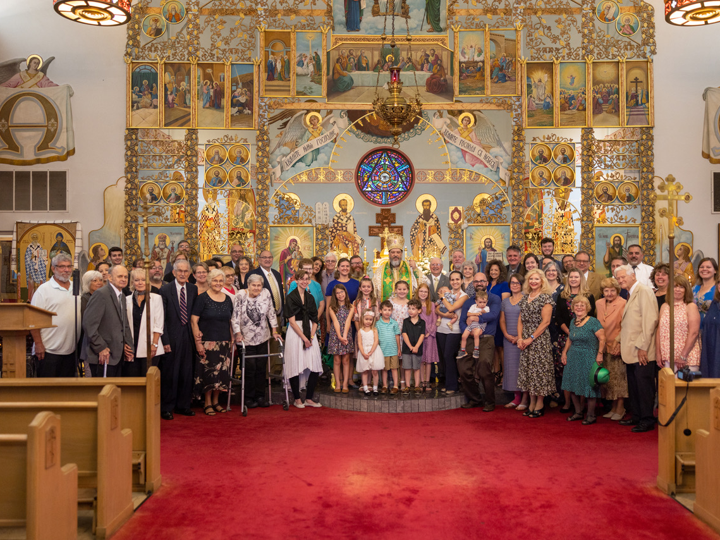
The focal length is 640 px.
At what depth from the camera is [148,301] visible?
18.3ft

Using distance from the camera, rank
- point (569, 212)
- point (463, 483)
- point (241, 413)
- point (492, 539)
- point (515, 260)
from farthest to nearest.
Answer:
point (569, 212) → point (515, 260) → point (241, 413) → point (463, 483) → point (492, 539)

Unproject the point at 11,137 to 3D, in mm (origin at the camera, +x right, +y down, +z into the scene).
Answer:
(-6745, -2562, 12473)

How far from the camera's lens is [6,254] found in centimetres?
1247

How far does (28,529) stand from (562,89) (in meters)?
11.6

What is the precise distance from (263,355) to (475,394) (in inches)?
105

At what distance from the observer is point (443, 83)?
12.4m

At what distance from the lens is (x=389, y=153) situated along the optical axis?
12661mm

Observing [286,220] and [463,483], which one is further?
[286,220]

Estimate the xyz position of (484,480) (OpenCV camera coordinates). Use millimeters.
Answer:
(1007, 1698, 5113)

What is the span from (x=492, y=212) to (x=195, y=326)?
677cm

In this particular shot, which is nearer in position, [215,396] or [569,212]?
[215,396]

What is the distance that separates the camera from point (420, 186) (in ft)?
41.3

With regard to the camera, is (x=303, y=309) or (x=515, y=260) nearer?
(x=303, y=309)

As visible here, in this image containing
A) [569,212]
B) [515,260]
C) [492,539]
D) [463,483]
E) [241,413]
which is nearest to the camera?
[492,539]

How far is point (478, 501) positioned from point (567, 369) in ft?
10.0

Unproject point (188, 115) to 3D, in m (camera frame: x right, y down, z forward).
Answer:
(-3.31, -2.98, 12.34)

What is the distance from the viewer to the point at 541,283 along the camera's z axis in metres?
7.50

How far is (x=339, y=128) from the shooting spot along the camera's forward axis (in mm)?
12514

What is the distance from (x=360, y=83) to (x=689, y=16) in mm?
5973

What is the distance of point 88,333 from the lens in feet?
21.9

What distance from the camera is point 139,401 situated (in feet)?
16.4

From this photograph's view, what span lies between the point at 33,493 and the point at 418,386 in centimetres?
553
